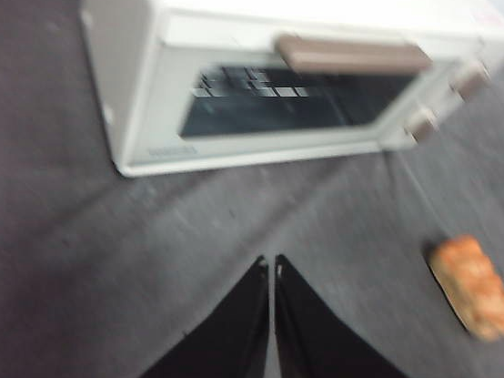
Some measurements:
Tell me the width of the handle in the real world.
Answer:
~2.3 cm.
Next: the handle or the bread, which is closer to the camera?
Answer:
The handle.
